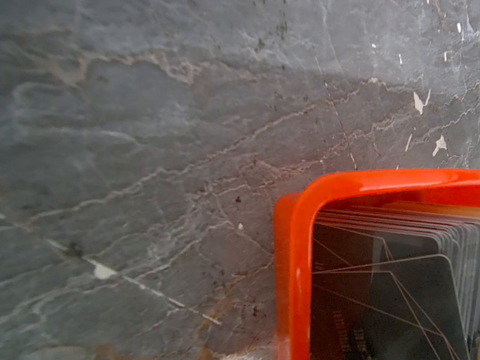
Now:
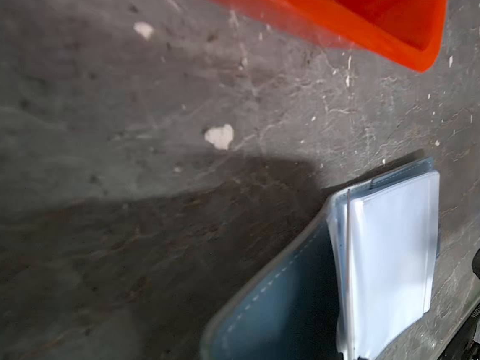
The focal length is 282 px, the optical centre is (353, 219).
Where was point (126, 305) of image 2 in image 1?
out of view
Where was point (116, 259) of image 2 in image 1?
out of view
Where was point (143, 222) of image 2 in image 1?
out of view
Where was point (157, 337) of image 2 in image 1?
out of view
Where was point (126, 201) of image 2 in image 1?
out of view
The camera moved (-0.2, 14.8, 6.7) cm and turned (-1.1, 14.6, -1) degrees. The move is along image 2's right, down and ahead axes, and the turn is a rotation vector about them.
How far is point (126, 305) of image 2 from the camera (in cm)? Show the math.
Match in image 1: out of view, so can't triangulate
Depth by eye ≈ 7.4 cm
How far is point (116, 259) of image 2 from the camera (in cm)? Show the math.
Match in image 1: out of view, so can't triangulate
Depth by eye ≈ 7.0 cm
